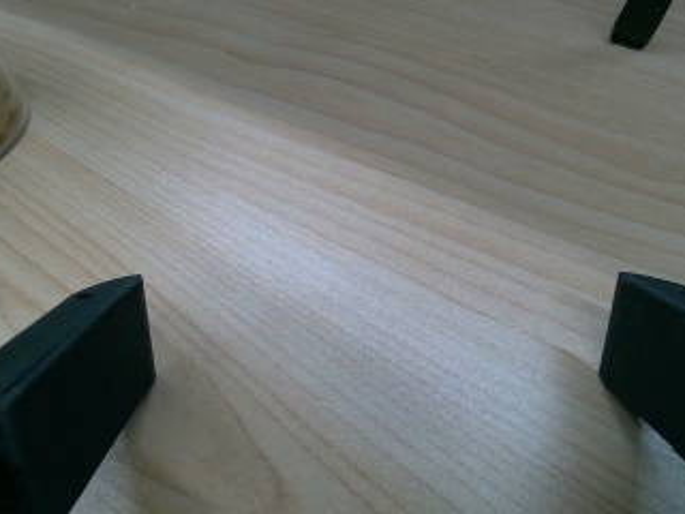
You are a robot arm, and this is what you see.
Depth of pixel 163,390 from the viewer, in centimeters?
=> 10.3 centimeters
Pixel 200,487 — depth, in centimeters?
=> 9.2 centimeters
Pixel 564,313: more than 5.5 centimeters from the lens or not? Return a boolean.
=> True
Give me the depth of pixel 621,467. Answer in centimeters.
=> 9.6 centimeters
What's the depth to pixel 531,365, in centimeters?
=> 10.9 centimeters
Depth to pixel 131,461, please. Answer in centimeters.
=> 9.4 centimeters
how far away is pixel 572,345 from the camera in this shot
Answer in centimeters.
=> 11.2 centimeters
